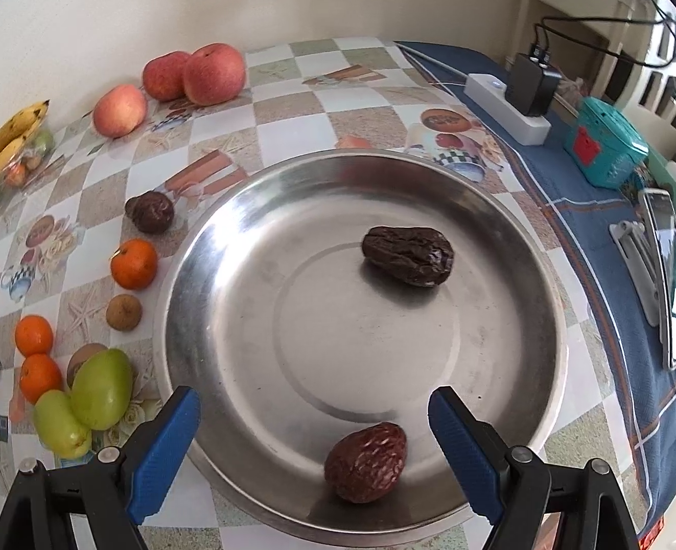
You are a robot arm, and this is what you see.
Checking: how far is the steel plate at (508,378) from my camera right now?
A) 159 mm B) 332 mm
A

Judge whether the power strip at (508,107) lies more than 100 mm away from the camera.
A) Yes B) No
A

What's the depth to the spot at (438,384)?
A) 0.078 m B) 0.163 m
B

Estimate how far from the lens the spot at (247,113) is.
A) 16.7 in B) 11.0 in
B

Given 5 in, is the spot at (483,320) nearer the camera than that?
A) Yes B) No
B

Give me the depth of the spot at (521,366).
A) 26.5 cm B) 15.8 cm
B

